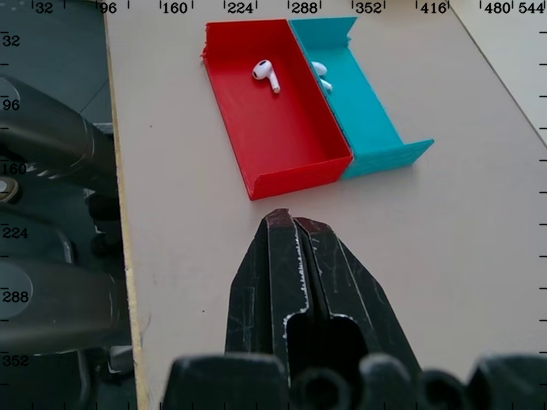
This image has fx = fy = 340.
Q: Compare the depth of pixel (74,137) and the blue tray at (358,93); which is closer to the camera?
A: the blue tray at (358,93)
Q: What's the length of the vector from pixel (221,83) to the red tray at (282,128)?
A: 66 mm
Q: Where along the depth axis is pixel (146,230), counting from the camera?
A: 219 mm
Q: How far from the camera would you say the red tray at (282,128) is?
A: 274 mm
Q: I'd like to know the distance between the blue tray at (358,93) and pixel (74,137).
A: 363 mm
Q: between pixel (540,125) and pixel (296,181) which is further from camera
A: pixel (540,125)
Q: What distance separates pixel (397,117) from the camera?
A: 309 mm
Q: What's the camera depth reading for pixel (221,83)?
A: 286 mm
